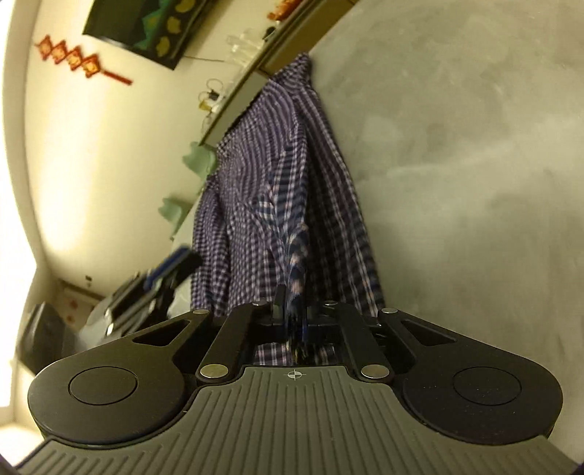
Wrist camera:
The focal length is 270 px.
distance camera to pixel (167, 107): 1.6m
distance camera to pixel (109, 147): 1.8m
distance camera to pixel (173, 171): 2.1m
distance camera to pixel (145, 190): 2.2m
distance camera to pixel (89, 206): 2.3m
